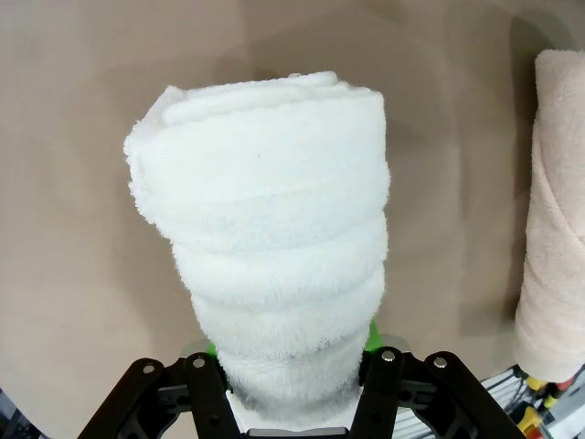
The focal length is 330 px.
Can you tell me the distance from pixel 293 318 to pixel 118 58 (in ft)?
0.458

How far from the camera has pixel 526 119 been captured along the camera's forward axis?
6.16 inches

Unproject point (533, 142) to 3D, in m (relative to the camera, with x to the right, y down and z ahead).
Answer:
(0.137, -0.047, 0.147)

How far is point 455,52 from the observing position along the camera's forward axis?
14.0cm

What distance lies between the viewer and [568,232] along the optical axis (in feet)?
0.438

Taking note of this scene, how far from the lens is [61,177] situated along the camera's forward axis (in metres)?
0.146

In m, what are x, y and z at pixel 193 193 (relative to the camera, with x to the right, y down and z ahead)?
(-0.022, -0.007, 0.071)

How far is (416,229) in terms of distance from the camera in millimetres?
176

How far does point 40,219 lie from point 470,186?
248 millimetres

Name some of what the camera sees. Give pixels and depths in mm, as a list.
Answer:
- cream towel (553,209): 138 mm
- tan table (73,183): 148 mm
- white towel (265,238): 74 mm

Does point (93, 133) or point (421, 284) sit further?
point (421, 284)

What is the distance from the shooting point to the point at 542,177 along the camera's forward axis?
0.468ft

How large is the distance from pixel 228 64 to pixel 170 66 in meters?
0.027

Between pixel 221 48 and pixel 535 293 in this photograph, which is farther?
pixel 535 293

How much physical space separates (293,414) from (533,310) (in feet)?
0.580

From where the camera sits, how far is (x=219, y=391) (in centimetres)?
8.5

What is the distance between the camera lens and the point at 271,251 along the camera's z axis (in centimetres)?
7.6

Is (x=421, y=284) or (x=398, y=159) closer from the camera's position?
(x=398, y=159)
